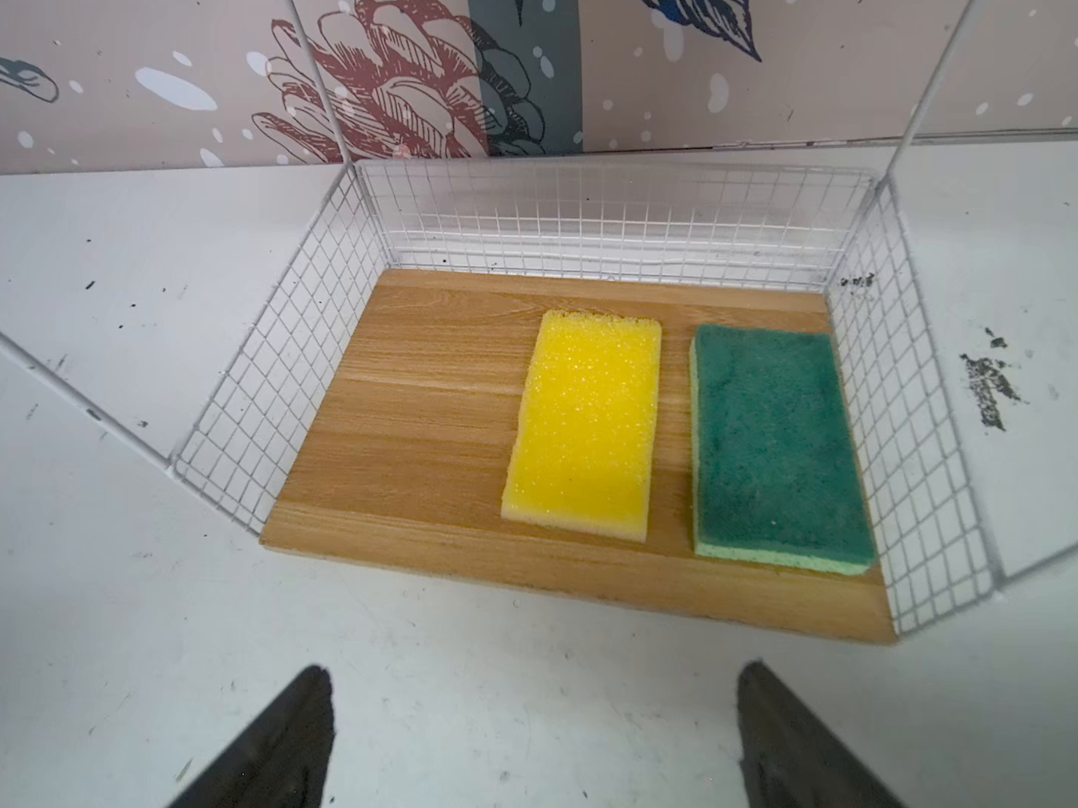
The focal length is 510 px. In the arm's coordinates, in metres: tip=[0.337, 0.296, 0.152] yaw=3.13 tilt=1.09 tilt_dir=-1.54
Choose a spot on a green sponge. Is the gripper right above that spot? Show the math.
Green sponge: at (779, 508)
Where the gripper would land: (558, 740)
Offset right in the picture ≈ 0.100 m
Offset up in the picture ≈ 0.077 m
Picture right, in the arm's axes = (cos(yaw), sin(yaw)) = (cos(3.13), sin(3.13)) = (-1.000, 0.012)
Picture up, in the arm's axes = (-sin(yaw), cos(yaw)) = (-0.012, -1.000)
Move = offset right * picture right + offset up * picture up = 0.100 * (-1.000, 0.012) + 0.077 * (-0.012, -1.000) = (-0.101, -0.076) m
Goal = tip + move = (0.337, 0.296) + (-0.101, -0.076) = (0.236, 0.220) m
Distance to move = sqrt((-0.101)^2 + (-0.076)^2) = 0.126 m
Lined up (within 0.02 m)? 0.126 >= 0.02, so no
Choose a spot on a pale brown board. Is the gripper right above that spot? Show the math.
Pale brown board: at (398, 473)
Where the gripper would land: (558, 740)
Offset right in the picture ≈ -0.079 m
Offset up in the picture ≈ 0.111 m
Picture right, in the arm's axes = (cos(yaw), sin(yaw)) = (cos(3.13), sin(3.13)) = (-1.000, 0.012)
Picture up, in the arm's axes = (-sin(yaw), cos(yaw)) = (-0.012, -1.000)
Move = offset right * picture right + offset up * picture up = -0.079 * (-1.000, 0.012) + 0.111 * (-0.012, -1.000) = (0.078, -0.112) m
Goal = tip + move = (0.337, 0.296) + (0.078, -0.112) = (0.415, 0.184) m
Distance to move = sqrt(0.078^2 + (-0.112)^2) = 0.136 m
Lined up (within 0.02 m)? 0.136 >= 0.02, so no
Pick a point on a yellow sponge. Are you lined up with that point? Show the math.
Yellow sponge: at (579, 470)
Where the gripper would land: (558, 740)
Offset right in the picture ≈ 0.014 m
Offset up in the picture ≈ 0.099 m
Picture right, in the arm's axes = (cos(yaw), sin(yaw)) = (cos(3.13), sin(3.13)) = (-1.000, 0.012)
Picture up, in the arm's axes = (-sin(yaw), cos(yaw)) = (-0.012, -1.000)
Move = offset right * picture right + offset up * picture up = 0.014 * (-1.000, 0.012) + 0.099 * (-0.012, -1.000) = (-0.015, -0.099) m
Goal = tip + move = (0.337, 0.296) + (-0.015, -0.099) = (0.322, 0.197) m
Distance to move = sqrt((-0.015)^2 + (-0.099)^2) = 0.100 m
Lined up (within 0.02 m)? 0.100 >= 0.02, so no
